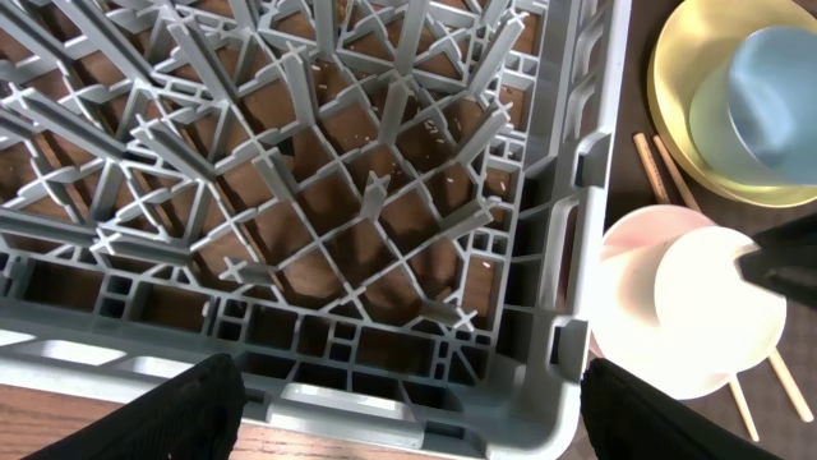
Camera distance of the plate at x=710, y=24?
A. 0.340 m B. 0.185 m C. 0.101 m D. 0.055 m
A
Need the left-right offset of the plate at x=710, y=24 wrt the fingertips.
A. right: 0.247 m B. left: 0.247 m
A
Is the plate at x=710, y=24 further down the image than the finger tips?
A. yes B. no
B
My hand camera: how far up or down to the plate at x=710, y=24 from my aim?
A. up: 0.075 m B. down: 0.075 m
A
